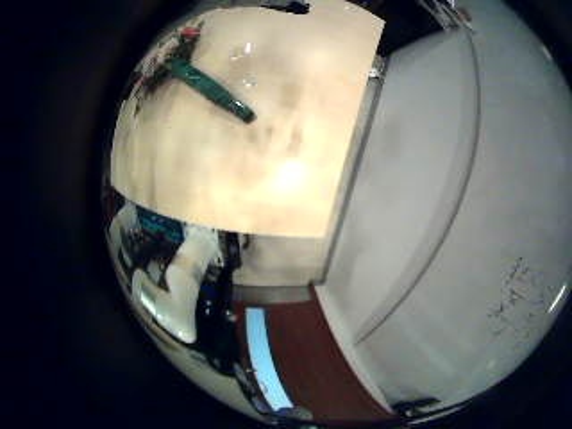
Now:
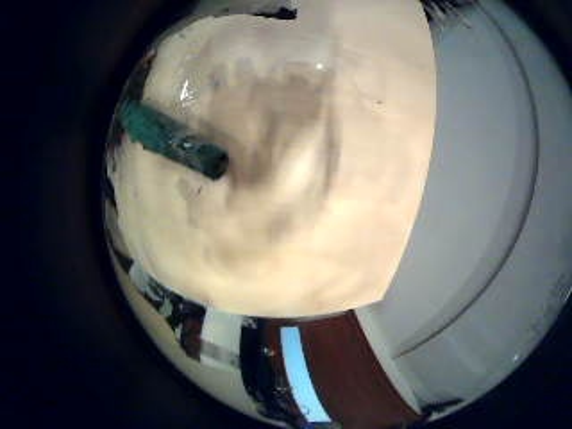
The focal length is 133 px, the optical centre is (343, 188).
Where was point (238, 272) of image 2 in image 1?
[234, 179]
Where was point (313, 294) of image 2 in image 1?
[274, 207]
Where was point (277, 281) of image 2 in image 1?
[255, 189]
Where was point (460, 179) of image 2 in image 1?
[406, 171]
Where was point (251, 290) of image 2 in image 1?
[236, 197]
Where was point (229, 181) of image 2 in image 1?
[250, 126]
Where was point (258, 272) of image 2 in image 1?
[246, 180]
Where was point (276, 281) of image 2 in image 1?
[254, 189]
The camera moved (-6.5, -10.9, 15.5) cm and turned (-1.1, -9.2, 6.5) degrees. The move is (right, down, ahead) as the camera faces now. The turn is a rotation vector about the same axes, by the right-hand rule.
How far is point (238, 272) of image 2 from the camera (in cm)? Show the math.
In image 1: (234, 179)
Lens distortion: too large to triangulate
Depth: about 12.5 cm
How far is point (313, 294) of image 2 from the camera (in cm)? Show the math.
In image 1: (274, 207)
Lens distortion: too large to triangulate
Depth: about 17.3 cm
